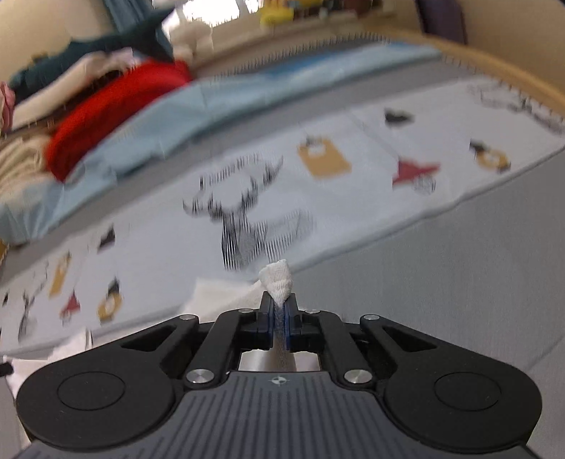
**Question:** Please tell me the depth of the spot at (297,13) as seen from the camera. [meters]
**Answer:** 0.969 m.

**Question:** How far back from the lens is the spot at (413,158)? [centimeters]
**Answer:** 34.0 cm.

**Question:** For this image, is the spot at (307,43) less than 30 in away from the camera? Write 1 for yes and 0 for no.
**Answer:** 0

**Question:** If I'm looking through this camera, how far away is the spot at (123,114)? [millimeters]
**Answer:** 627 mm.

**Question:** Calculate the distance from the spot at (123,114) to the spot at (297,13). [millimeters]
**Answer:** 938 mm.

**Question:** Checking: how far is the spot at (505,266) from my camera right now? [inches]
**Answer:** 7.7 in.

